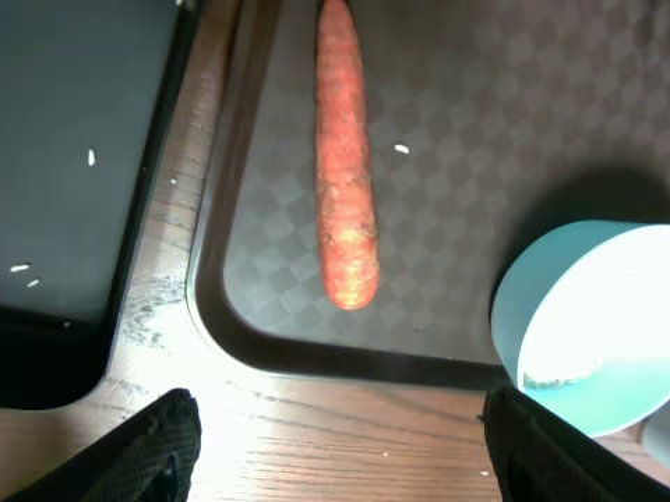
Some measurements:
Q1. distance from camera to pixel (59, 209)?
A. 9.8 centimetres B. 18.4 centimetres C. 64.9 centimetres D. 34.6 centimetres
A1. B. 18.4 centimetres

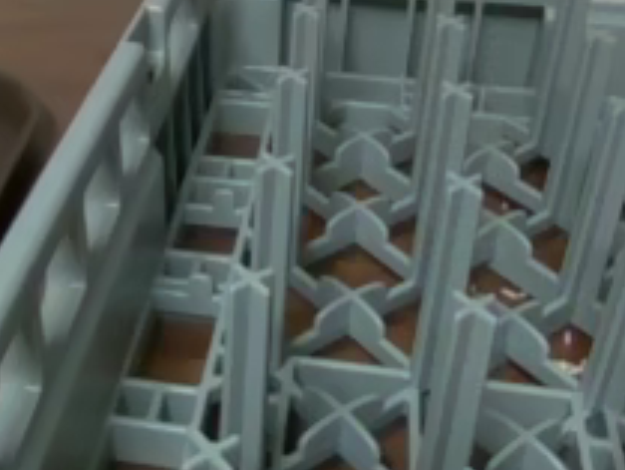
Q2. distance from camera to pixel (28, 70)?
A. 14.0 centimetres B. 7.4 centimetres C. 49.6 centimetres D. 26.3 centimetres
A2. C. 49.6 centimetres

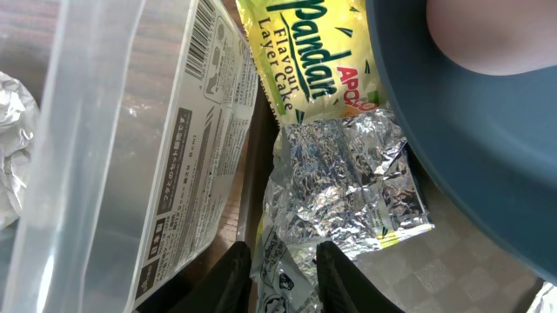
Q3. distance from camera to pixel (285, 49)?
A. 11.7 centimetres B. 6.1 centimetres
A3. A. 11.7 centimetres

